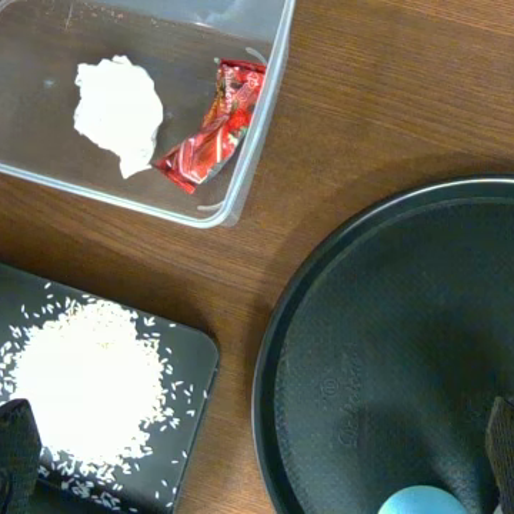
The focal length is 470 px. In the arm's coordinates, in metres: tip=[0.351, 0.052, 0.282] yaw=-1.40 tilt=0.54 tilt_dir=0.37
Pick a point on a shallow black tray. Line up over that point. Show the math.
Shallow black tray: pixel (454, 300)
Spot straight below the gripper: (307, 326)
Offset right in the image ≈ 0.118 m
Offset up in the image ≈ 0.022 m
Image right, in the arm's axes = (cos(yaw), sin(yaw)) = (cos(-1.40), sin(-1.40)) = (0.170, -0.985)
Image up, in the arm's axes = (-sin(yaw), cos(yaw)) = (0.985, 0.170)
Move = offset right × image right + offset up × image up = 0.118 × (0.170, -0.985) + 0.022 × (0.985, 0.170) = (0.042, -0.112) m
New position = tip + move = (0.351, 0.052) + (0.042, -0.112) = (0.393, -0.060) m
Length of the move = √(0.042² + (-0.112)²) = 0.120 m
Lined up before moving (within 0.02 m)? 0.120 ≥ 0.02, so no
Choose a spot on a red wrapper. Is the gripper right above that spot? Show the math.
Red wrapper: pixel (197, 157)
Spot straight below the gripper: (307, 326)
Offset right in the image ≈ -0.087 m
Offset up in the image ≈ 0.136 m
Image right, in the arm's axes = (cos(yaw), sin(yaw)) = (cos(-1.40), sin(-1.40)) = (0.170, -0.985)
Image up, in the arm's axes = (-sin(yaw), cos(yaw)) = (0.985, 0.170)
Move = offset right × image right + offset up × image up = -0.087 × (0.170, -0.985) + 0.136 × (0.985, 0.170) = (0.119, 0.109) m
New position = tip + move = (0.351, 0.052) + (0.119, 0.109) = (0.470, 0.161) m
Length of the move = √(0.119² + 0.109²) = 0.161 m
Lined up (within 0.02 m)? 0.161 ≥ 0.02, so no
